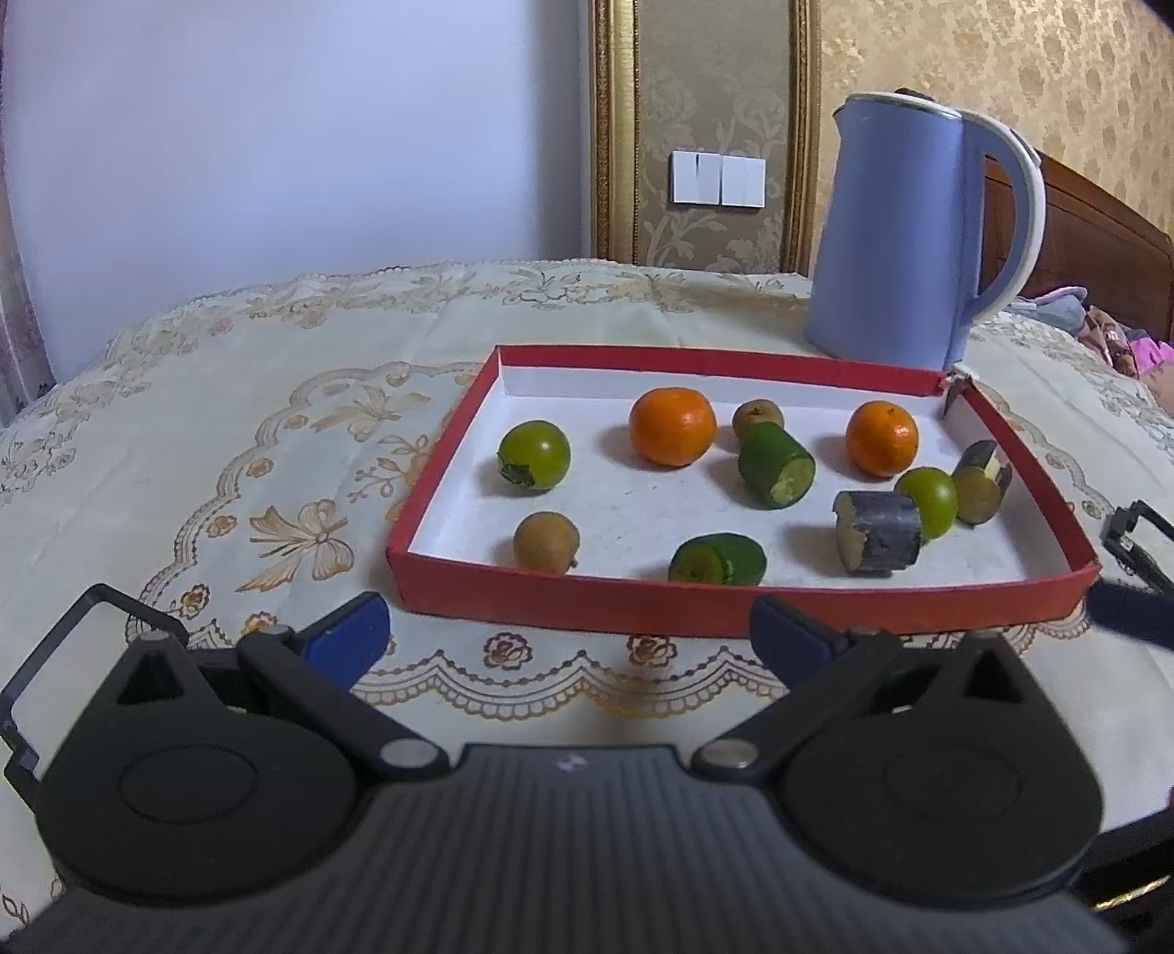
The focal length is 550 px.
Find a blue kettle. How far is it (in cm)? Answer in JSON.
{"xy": [894, 235], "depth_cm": 33.9}
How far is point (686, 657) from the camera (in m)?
0.189
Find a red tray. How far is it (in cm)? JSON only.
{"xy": [734, 609], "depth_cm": 18.1}
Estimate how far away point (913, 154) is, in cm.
30.1
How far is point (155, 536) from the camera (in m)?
0.239
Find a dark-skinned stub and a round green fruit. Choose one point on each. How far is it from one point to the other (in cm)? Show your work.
Dark-skinned stub: at (877, 531), depth ≈ 19.9 cm
Round green fruit: at (535, 453), depth ≈ 25.3 cm
Difference across the image ≈ 14.6 cm
Depth difference = 25.3 − 19.9 = 5.4 cm
Distance = √(difference across the image² + depth difference²) = √(14.6² + 5.4²) = 15.6 cm
